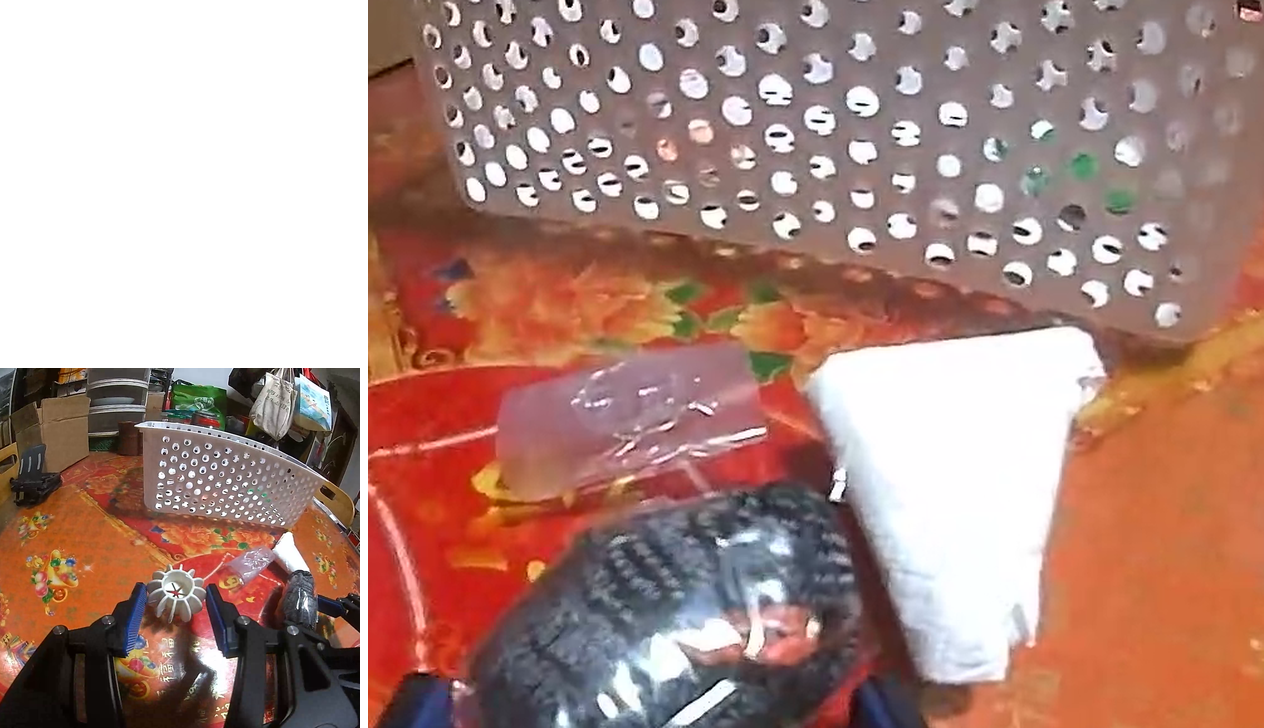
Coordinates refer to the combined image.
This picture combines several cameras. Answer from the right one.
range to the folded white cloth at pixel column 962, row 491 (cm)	14.2
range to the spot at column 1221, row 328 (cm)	24.8
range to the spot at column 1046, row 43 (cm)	17.1
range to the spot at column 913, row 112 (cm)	19.3
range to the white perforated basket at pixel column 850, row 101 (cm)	19.6
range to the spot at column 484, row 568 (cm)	15.1
